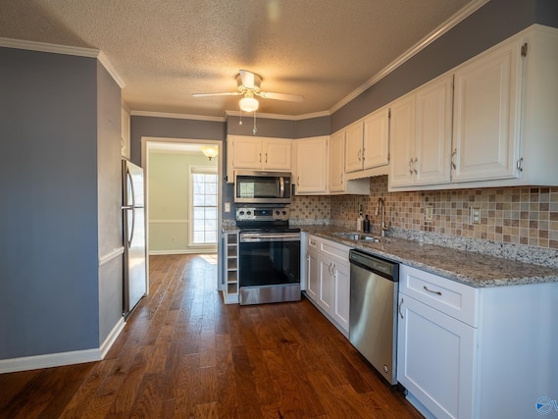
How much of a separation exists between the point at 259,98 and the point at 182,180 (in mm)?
4091

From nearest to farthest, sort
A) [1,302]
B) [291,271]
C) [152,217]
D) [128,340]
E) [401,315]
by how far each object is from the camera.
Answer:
[401,315] < [1,302] < [128,340] < [291,271] < [152,217]

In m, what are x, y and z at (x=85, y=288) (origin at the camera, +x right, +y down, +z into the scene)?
(-1.54, 0.63, 2.23)

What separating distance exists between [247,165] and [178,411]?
270cm

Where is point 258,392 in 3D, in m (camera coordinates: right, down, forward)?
(-0.14, 1.23, 1.86)

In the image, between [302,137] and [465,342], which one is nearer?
[465,342]

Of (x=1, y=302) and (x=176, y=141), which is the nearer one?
(x=1, y=302)

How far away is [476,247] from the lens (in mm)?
1893

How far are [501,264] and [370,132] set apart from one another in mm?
1604

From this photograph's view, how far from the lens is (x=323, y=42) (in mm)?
2078

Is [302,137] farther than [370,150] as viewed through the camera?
Yes

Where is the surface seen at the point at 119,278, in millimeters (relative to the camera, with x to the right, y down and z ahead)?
(-1589, 682, 2778)

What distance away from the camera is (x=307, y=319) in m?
2.99

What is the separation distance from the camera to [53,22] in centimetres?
188

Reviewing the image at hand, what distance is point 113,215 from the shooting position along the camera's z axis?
257 cm

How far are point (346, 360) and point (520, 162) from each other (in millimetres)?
1804

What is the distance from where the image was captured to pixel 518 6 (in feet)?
4.60

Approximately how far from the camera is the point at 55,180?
2161 mm

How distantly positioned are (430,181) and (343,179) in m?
1.34

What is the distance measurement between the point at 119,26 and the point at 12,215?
5.23ft

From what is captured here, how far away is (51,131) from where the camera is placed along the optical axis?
2.15 m

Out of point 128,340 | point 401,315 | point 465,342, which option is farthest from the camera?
point 128,340

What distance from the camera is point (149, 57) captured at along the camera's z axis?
234cm
